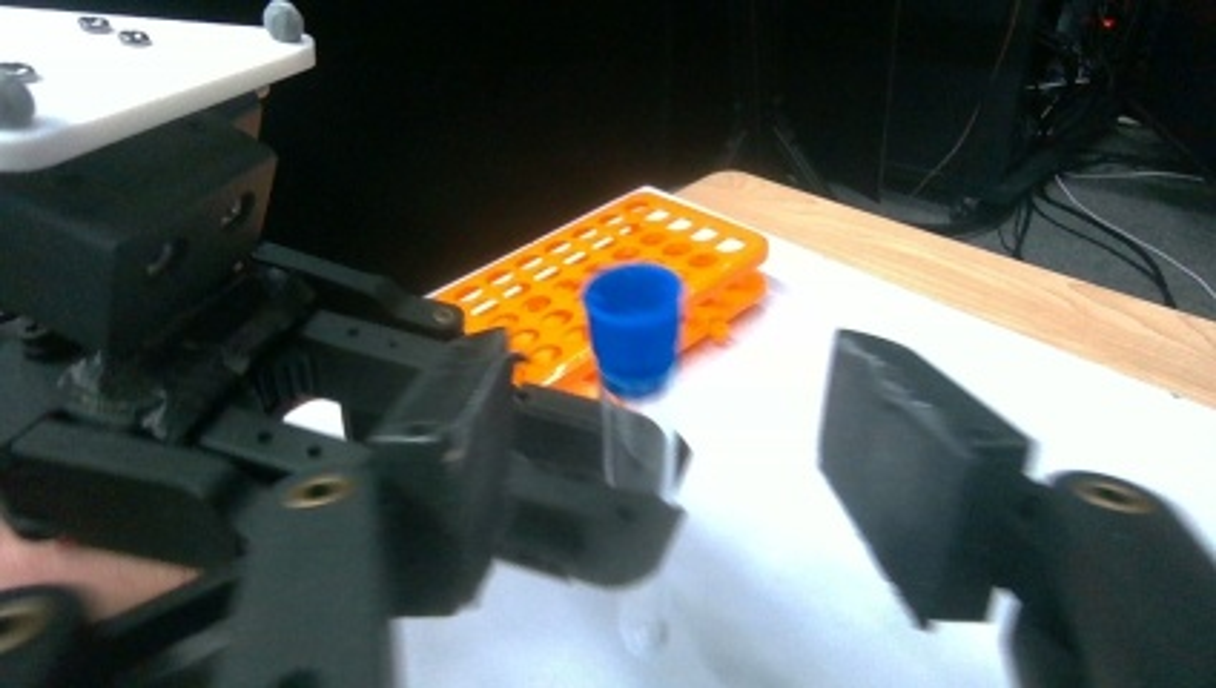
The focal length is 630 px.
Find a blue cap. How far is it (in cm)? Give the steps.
Pixel: (632, 293)
Edges: (632, 265), (632, 397)
Size in the image = 397 - 265 = 132 px
Physical size: about 2.2 cm
Depth = focal length * physical size / size in the image = 630 * 2.2 / 132 = 10.5 cm
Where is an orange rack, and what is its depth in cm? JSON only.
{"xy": [520, 293], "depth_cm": 37.7}
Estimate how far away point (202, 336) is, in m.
0.125
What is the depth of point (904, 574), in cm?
8.1
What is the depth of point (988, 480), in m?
0.069
